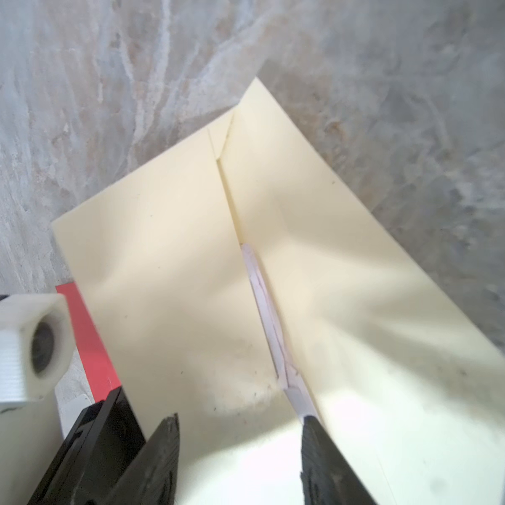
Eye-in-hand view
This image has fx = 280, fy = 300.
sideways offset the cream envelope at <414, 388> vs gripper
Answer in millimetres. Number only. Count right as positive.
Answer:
69
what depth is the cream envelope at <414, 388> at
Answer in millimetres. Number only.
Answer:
106
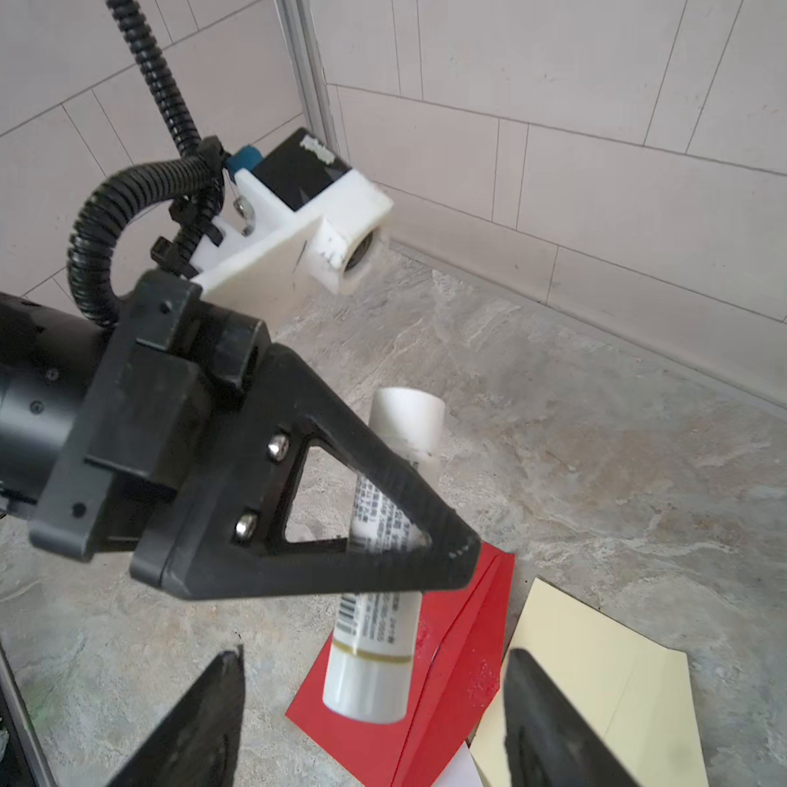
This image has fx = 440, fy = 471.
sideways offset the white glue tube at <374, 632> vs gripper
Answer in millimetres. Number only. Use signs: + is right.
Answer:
5
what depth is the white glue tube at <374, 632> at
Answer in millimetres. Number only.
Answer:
125
